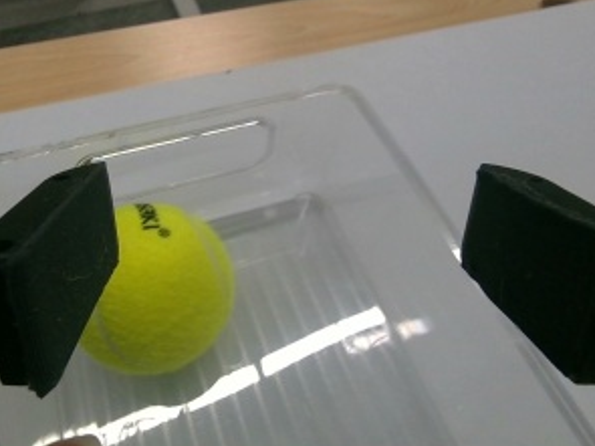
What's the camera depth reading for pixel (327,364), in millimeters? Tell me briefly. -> Estimated at 198 millimetres.
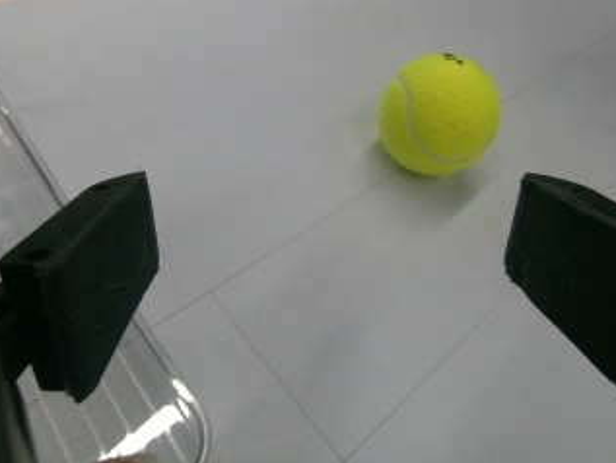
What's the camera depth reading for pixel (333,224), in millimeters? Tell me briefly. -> Estimated at 226 millimetres.
